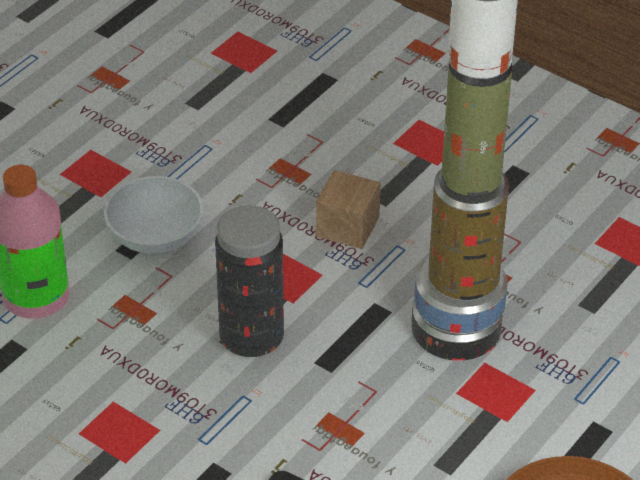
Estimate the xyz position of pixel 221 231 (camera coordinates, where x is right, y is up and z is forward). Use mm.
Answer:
(-88, 8, 1743)

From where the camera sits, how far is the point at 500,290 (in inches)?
70.90

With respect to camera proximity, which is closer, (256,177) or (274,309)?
(274,309)

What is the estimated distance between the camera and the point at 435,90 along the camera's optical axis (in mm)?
2108

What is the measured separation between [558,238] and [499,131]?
312mm

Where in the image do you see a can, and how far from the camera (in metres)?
(475, 132), 1.654 metres

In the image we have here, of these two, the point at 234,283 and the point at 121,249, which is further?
the point at 121,249

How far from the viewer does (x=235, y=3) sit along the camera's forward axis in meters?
2.214

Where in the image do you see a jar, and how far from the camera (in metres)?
(250, 281), 1.756 metres

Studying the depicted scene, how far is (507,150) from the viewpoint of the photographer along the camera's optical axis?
2.041 m

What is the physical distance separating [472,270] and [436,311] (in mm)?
60

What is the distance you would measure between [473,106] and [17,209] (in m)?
0.439

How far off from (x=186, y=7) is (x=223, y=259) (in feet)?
1.774

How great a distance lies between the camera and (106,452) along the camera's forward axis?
175.3 cm

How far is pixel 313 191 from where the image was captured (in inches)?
78.56

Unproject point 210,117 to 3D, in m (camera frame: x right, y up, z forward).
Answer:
(-0.116, 0.130, 2.075)

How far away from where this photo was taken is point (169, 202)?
1.967 metres

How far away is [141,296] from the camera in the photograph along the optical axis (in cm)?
189.0

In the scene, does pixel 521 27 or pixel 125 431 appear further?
pixel 521 27
